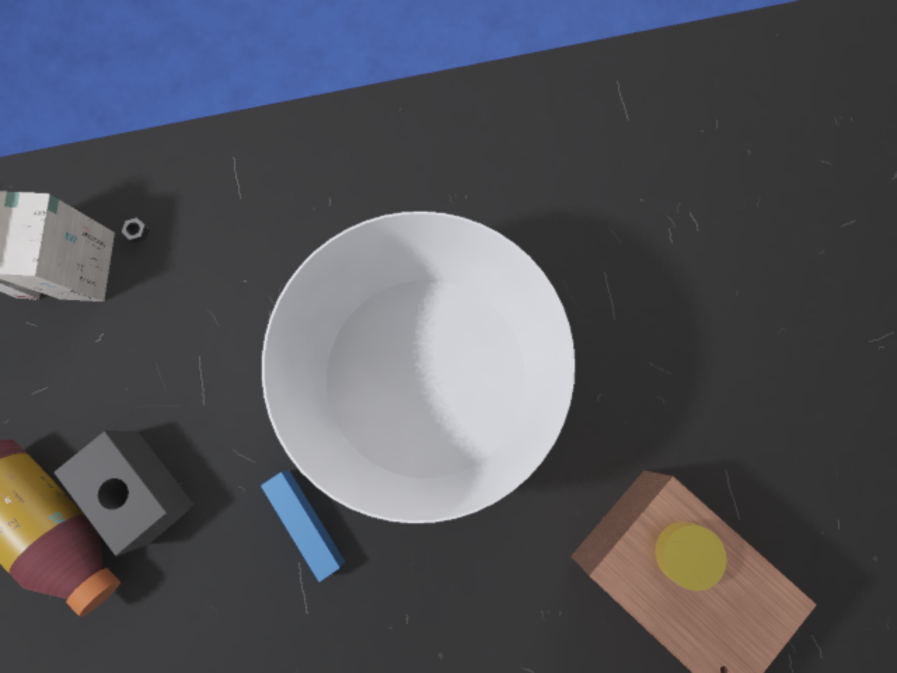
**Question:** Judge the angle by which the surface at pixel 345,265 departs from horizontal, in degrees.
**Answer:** 84

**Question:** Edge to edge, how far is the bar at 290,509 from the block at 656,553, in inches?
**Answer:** 7

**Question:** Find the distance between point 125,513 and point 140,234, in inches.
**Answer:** 8

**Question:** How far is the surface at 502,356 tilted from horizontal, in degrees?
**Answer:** 0

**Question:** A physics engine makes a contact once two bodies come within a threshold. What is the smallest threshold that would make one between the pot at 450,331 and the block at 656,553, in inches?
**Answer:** 3

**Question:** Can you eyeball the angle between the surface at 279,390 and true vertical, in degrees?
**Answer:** 3

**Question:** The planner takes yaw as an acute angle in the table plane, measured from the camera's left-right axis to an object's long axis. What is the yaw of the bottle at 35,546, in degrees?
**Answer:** 43

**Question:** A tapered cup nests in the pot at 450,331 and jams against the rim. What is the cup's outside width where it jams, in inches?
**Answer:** 7

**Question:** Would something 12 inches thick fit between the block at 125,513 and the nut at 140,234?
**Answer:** no

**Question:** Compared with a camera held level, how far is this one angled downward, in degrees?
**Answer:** 81

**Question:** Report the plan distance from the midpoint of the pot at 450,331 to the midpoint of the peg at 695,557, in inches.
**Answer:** 8

